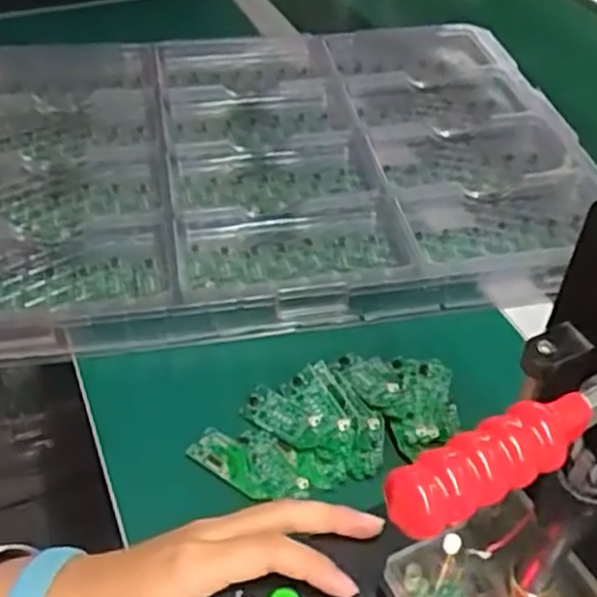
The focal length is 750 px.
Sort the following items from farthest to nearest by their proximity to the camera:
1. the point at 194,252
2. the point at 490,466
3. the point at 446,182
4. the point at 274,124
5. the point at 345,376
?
the point at 274,124 > the point at 446,182 > the point at 194,252 > the point at 345,376 > the point at 490,466

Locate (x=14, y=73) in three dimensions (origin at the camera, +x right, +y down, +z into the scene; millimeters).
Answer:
(-302, -239, 788)

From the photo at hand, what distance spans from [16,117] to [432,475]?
65.0 cm

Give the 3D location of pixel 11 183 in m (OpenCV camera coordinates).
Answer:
(-0.245, -0.098, 0.636)

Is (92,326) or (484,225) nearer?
(92,326)

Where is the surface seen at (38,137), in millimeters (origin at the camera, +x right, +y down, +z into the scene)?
(-242, -151, 694)

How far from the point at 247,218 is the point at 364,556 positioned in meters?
0.312

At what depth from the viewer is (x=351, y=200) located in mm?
613

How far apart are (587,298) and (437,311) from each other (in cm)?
26.3

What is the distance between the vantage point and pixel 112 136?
2.284 feet

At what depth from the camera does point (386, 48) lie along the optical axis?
81.1cm

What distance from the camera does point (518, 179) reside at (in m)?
0.639

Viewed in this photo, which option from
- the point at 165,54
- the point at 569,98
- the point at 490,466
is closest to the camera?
the point at 490,466

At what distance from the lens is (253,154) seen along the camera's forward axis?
26.71 inches

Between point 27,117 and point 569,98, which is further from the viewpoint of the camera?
point 569,98

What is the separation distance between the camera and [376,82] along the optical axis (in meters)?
0.757

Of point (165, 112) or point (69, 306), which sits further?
point (165, 112)

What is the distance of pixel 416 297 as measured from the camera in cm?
53.9

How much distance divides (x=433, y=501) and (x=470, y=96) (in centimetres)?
65.6

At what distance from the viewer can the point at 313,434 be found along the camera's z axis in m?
0.456

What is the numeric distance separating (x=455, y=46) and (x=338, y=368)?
0.484 m

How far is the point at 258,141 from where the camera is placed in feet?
2.283

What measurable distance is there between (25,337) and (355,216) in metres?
0.271
